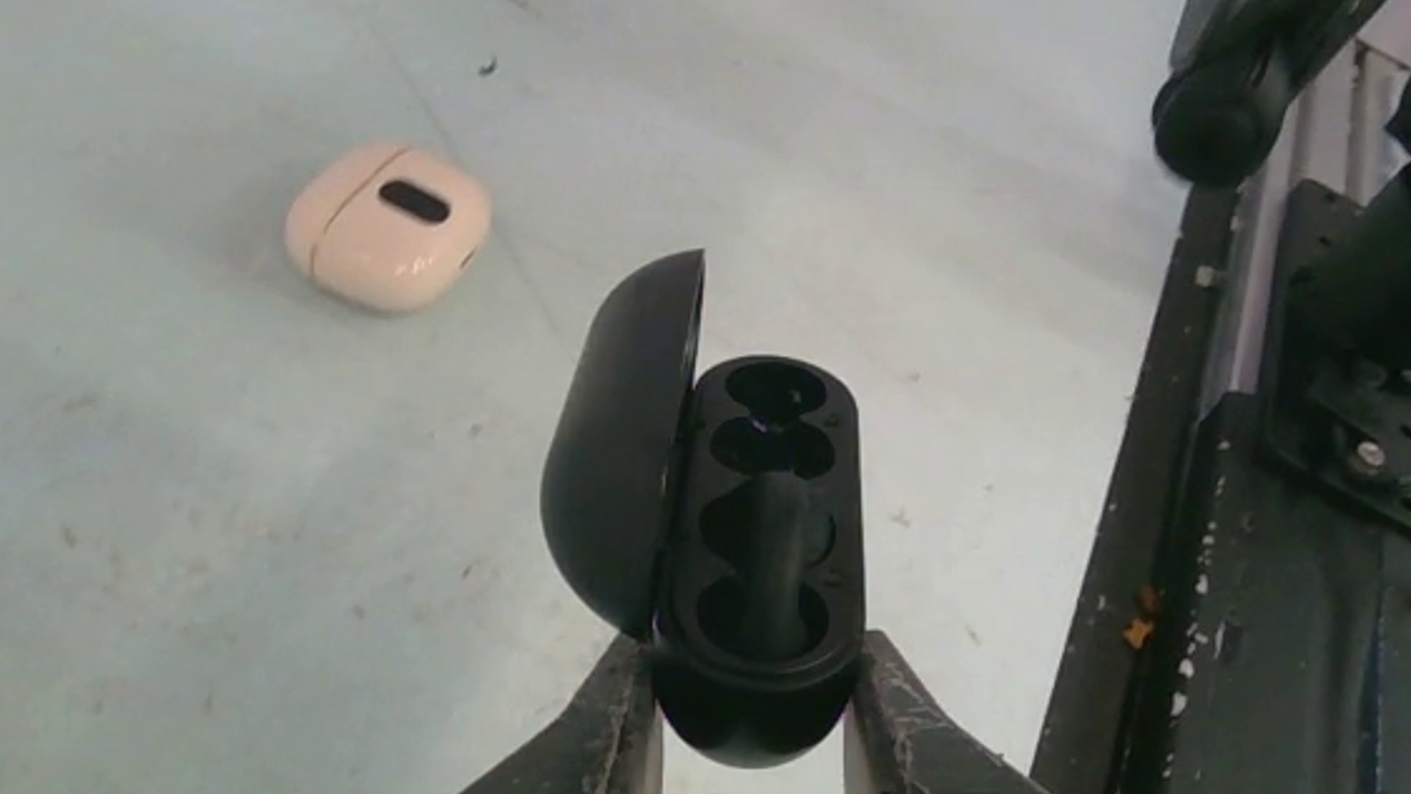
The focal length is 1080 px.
A gripper closing on the small pale pink case needs an opening of about 0.04 m.
Seen from the camera, the small pale pink case lies at a depth of 0.28 m.
